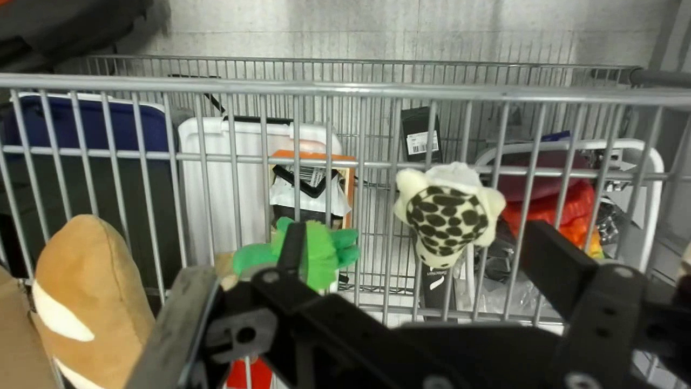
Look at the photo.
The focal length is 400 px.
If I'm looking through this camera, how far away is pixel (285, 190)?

0.658 m

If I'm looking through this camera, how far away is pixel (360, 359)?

0.079 m

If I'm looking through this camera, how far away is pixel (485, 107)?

0.863 m

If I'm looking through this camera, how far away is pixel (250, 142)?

0.703 m

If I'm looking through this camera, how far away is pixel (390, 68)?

0.894 m

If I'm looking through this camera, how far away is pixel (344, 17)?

0.890 m

